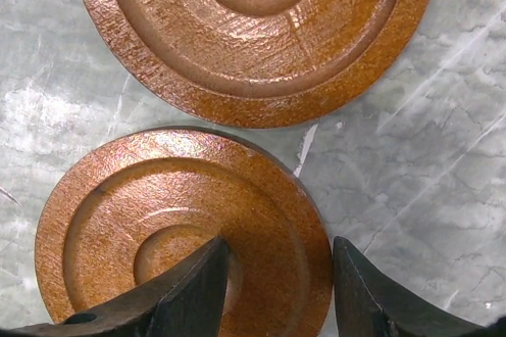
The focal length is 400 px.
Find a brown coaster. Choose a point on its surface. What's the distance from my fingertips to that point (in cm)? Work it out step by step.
Where the fingertips would meet: at (279, 247), depth ≈ 14.9 cm
Brown coaster: at (155, 193), depth ≈ 14.5 cm
Forward = object depth − fingertip depth = 14.5 − 14.9 = -0.4 cm
Right of the fingertips ≈ -4.5 cm
Down from the fingertips ≈ -2.0 cm
Straight-line distance = √(forward² + right² + down²) = √((-0.4)² + (-4.5)² + (-2.0)²) = 4.9 cm
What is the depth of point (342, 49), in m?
0.127
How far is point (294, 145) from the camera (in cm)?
14.5
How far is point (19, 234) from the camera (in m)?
0.154
